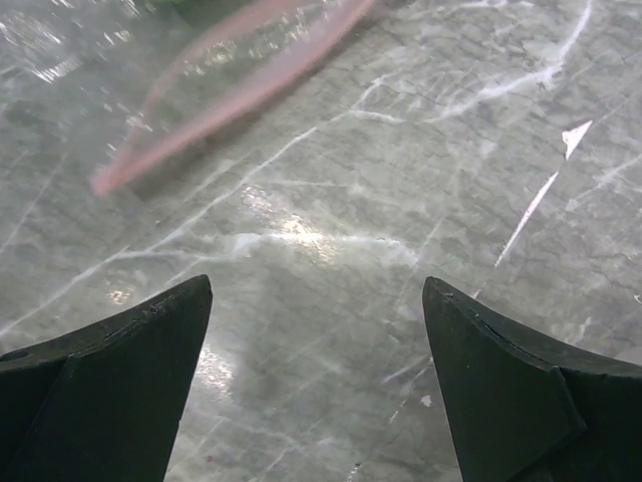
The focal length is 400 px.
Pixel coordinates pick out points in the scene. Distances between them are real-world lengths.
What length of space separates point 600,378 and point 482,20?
0.23m

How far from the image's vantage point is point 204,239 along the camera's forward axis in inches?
8.18

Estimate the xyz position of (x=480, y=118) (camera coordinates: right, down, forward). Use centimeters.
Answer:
(8.5, -6.6, 21.8)

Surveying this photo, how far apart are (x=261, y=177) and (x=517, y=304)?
0.489ft

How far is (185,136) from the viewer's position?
0.22 meters

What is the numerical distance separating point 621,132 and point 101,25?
0.30 metres

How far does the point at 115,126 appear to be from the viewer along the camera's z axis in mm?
219

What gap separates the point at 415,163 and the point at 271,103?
0.09 metres

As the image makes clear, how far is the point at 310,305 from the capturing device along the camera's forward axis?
0.20m

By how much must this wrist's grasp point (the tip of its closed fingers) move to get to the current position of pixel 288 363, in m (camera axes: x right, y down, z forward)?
(-0.015, 0.043, 0.047)

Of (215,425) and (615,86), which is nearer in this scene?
(215,425)

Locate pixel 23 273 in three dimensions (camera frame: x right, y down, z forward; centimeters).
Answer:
(-16.1, 1.8, 20.6)

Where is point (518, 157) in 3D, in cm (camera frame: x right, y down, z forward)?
(10.3, -4.5, 21.4)

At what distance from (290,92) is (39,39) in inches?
5.99

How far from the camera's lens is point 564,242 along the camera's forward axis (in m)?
0.20

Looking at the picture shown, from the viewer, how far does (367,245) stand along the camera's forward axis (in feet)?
0.68

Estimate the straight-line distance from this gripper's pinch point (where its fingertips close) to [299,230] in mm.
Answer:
64

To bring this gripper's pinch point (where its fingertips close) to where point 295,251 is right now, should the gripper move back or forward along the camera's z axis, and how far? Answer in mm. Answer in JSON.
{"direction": "forward", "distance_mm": 57}

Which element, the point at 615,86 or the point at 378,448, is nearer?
the point at 378,448

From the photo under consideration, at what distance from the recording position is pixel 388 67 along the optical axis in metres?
0.22

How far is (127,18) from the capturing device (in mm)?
231

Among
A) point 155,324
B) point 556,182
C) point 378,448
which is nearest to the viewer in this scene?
point 155,324

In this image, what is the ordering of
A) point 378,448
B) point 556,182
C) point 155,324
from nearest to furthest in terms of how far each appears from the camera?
1. point 155,324
2. point 378,448
3. point 556,182

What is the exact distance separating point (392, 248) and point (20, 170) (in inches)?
8.20

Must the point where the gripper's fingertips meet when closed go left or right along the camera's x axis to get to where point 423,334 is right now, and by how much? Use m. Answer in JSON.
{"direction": "right", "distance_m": 0.053}

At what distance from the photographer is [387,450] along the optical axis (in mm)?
189

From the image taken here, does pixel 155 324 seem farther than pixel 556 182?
No
